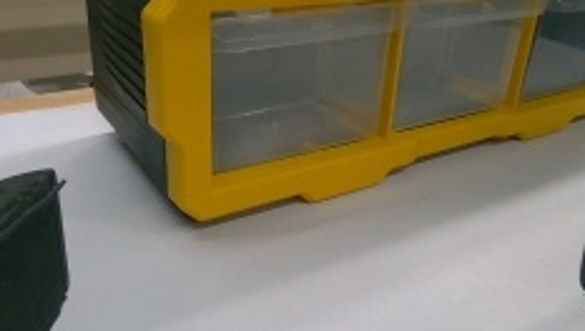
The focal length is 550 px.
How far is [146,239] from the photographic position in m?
0.265

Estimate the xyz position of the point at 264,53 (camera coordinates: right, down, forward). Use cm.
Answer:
(-1.4, -5.5, 26.7)

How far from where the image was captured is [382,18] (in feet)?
0.936

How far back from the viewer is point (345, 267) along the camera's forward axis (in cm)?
25.4

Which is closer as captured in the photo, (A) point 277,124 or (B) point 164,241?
(B) point 164,241

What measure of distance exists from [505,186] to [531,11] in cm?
11.3

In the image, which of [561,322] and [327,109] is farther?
[327,109]

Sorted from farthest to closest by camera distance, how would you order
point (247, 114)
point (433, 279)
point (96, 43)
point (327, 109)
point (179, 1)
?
1. point (96, 43)
2. point (327, 109)
3. point (247, 114)
4. point (433, 279)
5. point (179, 1)

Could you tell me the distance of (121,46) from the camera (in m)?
0.284

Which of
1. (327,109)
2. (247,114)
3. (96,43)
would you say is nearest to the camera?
(247,114)

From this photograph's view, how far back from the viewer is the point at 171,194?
0.861 ft

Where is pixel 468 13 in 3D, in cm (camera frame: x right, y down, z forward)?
(10.1, -8.8, 32.0)

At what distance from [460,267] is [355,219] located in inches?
2.32

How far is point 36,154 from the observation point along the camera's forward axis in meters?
0.339

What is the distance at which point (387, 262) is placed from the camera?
0.260 metres

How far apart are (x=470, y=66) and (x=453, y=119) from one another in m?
0.036

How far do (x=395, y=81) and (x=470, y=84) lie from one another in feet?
0.262

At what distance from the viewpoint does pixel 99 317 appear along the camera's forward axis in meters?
0.215

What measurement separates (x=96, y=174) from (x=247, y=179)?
10.6 centimetres

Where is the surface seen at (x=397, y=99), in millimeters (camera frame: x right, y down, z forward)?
(63, -40, 330)

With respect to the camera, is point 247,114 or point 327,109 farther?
point 327,109

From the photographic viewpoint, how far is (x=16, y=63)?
4.104 feet

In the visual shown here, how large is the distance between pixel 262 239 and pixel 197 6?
0.116 m
